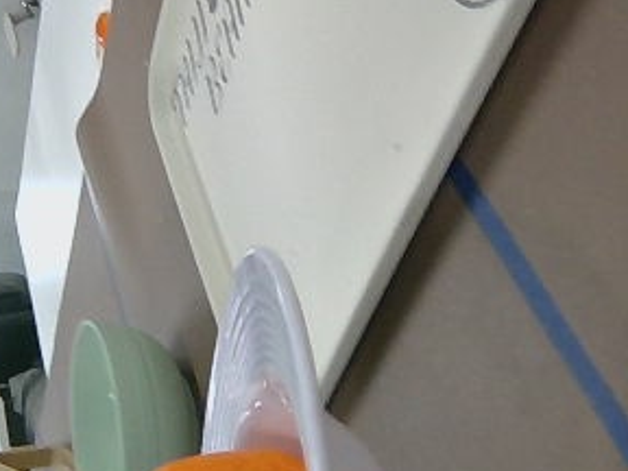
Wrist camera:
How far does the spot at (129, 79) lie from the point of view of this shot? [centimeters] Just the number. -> 77.0
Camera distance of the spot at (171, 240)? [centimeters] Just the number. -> 70.2
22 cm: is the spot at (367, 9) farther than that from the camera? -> yep
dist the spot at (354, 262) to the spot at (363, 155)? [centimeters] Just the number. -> 4.7
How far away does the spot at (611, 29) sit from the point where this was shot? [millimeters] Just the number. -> 289
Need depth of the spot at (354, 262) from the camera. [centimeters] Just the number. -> 44.2
